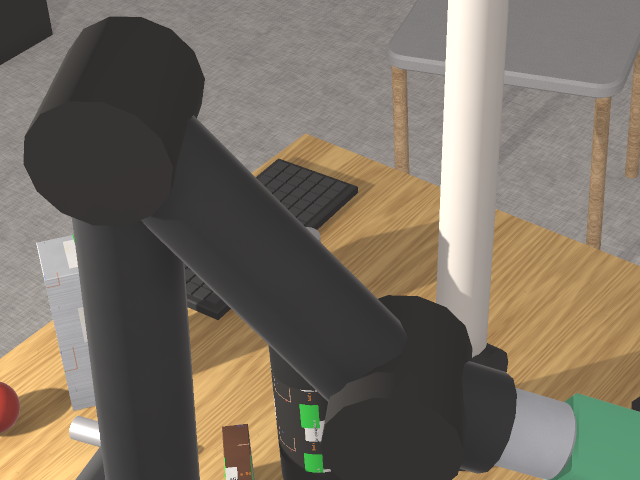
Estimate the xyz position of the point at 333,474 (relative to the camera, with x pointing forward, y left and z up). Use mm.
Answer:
(1535, -14, -241)

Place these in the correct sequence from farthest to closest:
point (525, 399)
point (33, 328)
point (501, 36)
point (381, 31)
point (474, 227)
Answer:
1. point (381, 31)
2. point (33, 328)
3. point (474, 227)
4. point (501, 36)
5. point (525, 399)

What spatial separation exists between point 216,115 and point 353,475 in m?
2.523

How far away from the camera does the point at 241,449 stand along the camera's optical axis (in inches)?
59.83

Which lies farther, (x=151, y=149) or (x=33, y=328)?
(x=33, y=328)

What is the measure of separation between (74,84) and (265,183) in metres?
1.090

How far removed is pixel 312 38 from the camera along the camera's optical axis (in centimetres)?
370.7

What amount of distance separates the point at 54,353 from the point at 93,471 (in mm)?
231

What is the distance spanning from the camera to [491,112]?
1.348 meters

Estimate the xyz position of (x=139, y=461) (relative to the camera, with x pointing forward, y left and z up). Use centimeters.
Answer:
(108.3, 13.1, -16.0)

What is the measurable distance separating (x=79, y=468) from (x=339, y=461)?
69.7 centimetres

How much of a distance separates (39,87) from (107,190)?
2.759 m

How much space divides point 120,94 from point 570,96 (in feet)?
8.690

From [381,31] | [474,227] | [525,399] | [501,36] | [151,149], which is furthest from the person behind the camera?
[381,31]

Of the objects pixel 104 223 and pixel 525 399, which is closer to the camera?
pixel 104 223

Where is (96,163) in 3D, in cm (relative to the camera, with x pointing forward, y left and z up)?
(90.2, 13.5, 4.6)

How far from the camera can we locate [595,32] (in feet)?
9.024

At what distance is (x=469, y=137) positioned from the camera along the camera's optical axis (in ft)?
4.455

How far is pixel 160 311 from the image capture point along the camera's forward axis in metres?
1.003

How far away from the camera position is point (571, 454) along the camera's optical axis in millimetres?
1012

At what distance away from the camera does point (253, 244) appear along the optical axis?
934 millimetres

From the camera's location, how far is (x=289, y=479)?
5.122ft
